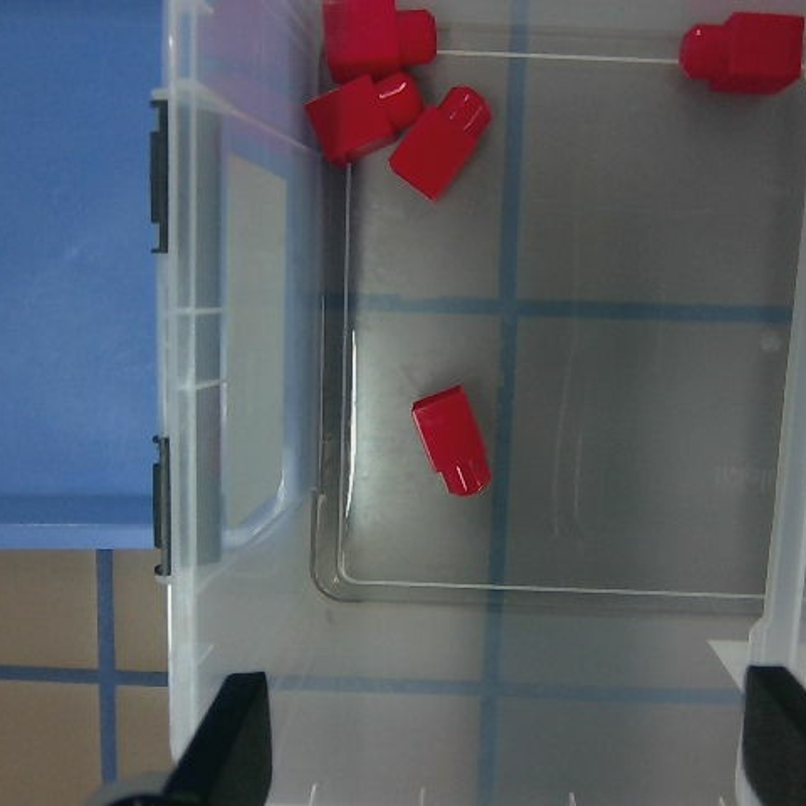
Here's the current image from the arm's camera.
1. To get the blue tray seen at (27, 284) over to the red block seen at (748, 54), would it have to go right or left in the image?
right
2. To head to the red block seen at (748, 54), should the blue tray seen at (27, 284) move down or up in the image?
up
3. Would a 0.4 m forward shift leave the gripper's fingertips beyond the blue tray seen at (27, 284)? (yes/no)
Yes.
